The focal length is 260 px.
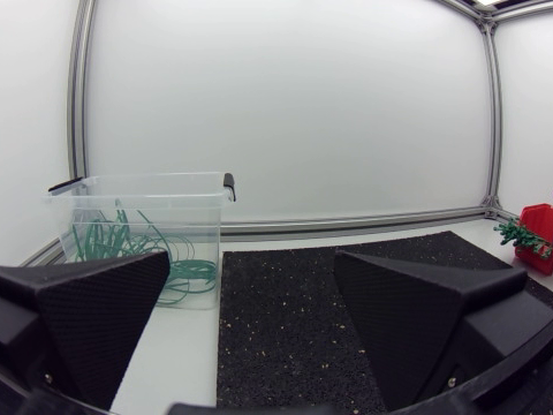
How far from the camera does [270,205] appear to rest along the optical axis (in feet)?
2.115

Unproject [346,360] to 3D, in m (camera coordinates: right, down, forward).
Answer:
(0.081, 0.170, 0.249)

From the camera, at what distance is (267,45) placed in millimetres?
532

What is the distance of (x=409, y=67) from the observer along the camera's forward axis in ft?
1.988

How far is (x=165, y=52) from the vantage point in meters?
0.493

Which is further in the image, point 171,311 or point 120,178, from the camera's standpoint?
point 120,178

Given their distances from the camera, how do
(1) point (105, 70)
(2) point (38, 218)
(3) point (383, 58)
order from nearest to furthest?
(2) point (38, 218) → (1) point (105, 70) → (3) point (383, 58)

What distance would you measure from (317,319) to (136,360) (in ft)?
0.760

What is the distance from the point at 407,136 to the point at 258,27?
49.5cm

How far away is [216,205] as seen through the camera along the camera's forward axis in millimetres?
289

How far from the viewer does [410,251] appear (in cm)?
51.4

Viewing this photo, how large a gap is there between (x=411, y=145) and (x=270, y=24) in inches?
19.90

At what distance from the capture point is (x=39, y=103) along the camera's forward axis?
335mm

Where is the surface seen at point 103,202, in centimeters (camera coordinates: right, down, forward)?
(-20.9, -0.3, 26.8)

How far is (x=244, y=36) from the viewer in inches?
20.32

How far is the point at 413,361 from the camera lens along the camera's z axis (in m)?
0.060

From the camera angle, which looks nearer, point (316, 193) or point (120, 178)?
point (120, 178)

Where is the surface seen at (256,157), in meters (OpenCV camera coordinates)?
(-0.047, -0.118, 0.605)

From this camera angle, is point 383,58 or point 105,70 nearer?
point 105,70

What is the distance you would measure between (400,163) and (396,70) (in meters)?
0.261

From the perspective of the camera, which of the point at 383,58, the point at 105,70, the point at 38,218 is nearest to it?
the point at 38,218

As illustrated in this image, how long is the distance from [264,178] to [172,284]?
36.0cm

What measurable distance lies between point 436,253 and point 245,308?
429 mm
